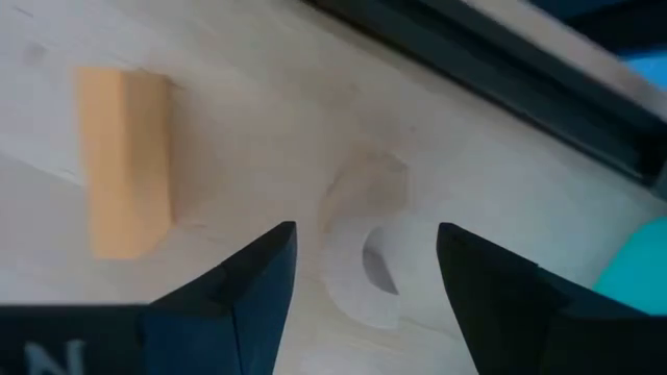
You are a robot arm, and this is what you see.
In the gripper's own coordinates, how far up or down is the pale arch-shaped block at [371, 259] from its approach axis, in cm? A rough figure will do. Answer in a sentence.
The up/down offset of the pale arch-shaped block at [371, 259] from the tool axis, in the tool frame, is 3 cm down.

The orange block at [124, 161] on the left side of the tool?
yes

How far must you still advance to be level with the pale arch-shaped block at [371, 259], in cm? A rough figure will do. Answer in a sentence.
In the pointing direction, the distance still to close between the jaws and the pale arch-shaped block at [371, 259] is 3 cm.

